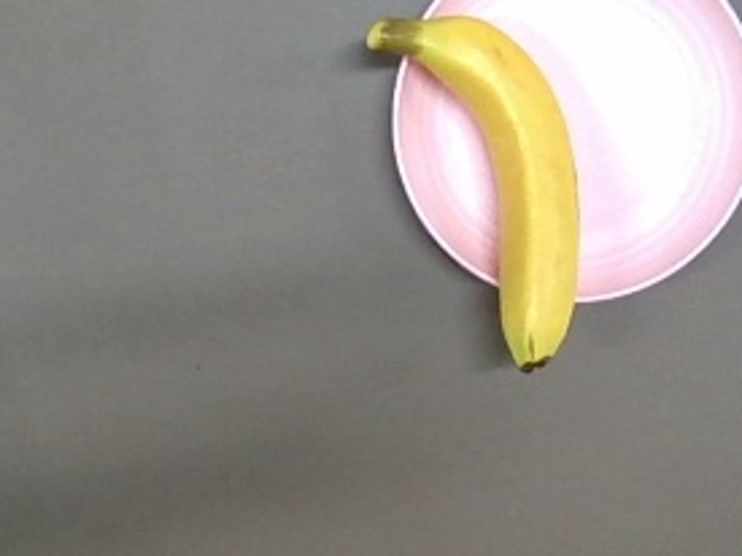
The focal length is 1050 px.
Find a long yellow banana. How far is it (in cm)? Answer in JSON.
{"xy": [468, 52], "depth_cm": 53.7}
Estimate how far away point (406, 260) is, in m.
0.596
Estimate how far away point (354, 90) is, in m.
0.579
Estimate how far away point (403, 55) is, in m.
0.557
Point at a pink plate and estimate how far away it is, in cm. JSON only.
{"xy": [643, 47], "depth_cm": 56.6}
